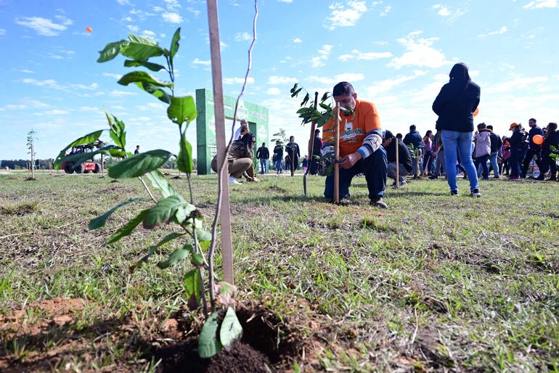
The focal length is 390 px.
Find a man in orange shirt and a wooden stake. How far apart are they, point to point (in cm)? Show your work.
Man in orange shirt: at (356, 145), depth ≈ 437.6 cm
Wooden stake: at (337, 154), depth ≈ 417.8 cm
Gap across the image ≈ 26.6 cm
Depth gap = 437.6 - 417.8 = 19.8 cm
Distance = sqrt(gap across the image^2 + depth gap^2) = sqrt(26.6^2 + 19.8^2) = 33.2 cm
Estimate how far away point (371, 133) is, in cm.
415.3
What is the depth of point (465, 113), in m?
5.178
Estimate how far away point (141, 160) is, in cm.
159.6
